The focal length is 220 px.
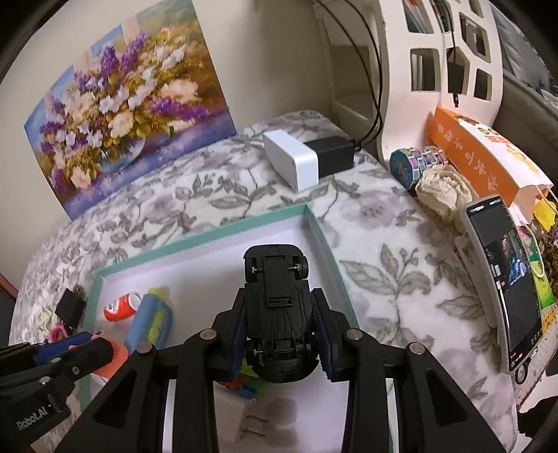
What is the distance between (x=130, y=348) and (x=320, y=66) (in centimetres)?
61.9

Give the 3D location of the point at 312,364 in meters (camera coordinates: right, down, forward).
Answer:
(0.016, 0.060, 0.089)

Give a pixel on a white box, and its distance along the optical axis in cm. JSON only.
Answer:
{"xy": [289, 160], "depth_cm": 23.7}

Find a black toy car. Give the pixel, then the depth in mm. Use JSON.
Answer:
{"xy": [276, 289], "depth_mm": 103}

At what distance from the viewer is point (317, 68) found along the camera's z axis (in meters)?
0.394

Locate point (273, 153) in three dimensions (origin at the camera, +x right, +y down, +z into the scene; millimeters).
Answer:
(-7, -121, 283)

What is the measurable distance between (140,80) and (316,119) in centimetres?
39.8

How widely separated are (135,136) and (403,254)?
0.543 metres

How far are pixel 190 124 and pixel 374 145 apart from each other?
0.367m

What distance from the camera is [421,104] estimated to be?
21.8 cm

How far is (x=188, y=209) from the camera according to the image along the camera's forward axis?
29.2 cm

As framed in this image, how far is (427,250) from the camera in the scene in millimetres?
176

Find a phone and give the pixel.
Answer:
[502,275]

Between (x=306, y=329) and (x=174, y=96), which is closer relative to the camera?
(x=306, y=329)

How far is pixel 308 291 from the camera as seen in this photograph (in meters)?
0.106

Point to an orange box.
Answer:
[481, 153]

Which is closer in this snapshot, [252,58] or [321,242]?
[321,242]

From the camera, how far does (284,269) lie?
11.0cm

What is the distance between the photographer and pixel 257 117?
463 mm

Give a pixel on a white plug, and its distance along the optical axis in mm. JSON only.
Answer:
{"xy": [249, 418], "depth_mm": 113}

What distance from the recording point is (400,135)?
25.3cm

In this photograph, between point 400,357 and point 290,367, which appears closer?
point 400,357
